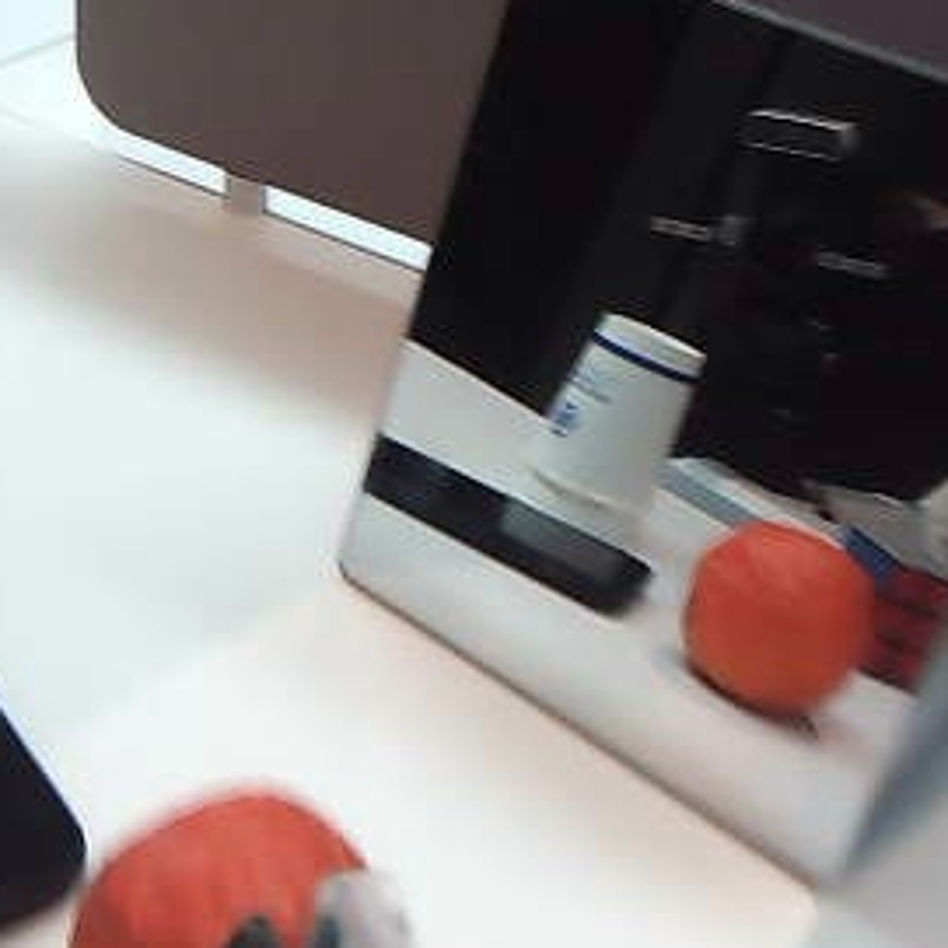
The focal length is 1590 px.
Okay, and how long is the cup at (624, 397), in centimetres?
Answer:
5.9 centimetres or so.
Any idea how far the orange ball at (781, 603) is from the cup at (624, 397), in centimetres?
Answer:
I get 7.7 centimetres.
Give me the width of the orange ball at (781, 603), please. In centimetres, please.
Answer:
I'd say 5.4 centimetres.
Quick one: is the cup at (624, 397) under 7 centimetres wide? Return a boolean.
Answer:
true
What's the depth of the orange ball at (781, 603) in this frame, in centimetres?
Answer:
45.9 centimetres, roughly.
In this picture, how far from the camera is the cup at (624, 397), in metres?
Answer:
0.488 metres from the camera.
